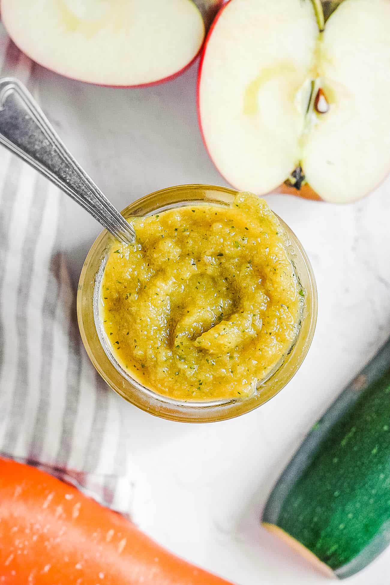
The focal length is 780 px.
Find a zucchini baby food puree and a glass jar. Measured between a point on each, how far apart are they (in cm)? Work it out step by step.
Zucchini baby food puree: at (202, 300), depth ≈ 23.3 cm
Glass jar: at (137, 388), depth ≈ 24.5 cm
Offset in the image plane ≈ 3.5 cm
Depth offset = 24.5 - 23.3 = 1.2 cm
Distance = √(offset in the image plane² + depth offset²) = √(3.5² + 1.2²) = 3.7 cm
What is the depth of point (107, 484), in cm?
29.0
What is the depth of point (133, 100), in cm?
28.0
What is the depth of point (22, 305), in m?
0.278
